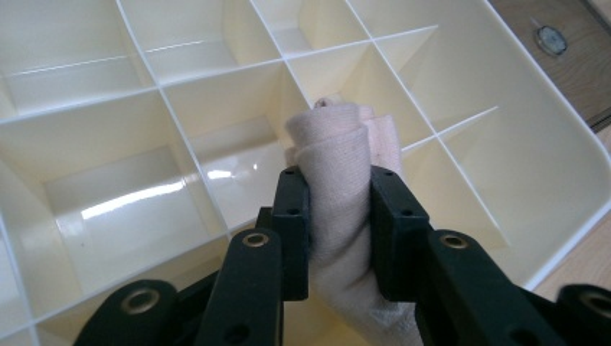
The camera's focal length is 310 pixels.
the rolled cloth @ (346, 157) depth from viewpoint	8.5 centimetres
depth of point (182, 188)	15.8 centimetres
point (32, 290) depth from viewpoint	9.0 centimetres
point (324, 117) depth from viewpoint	8.5 centimetres
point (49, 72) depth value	15.8 centimetres
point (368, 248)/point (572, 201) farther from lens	Point (572, 201)
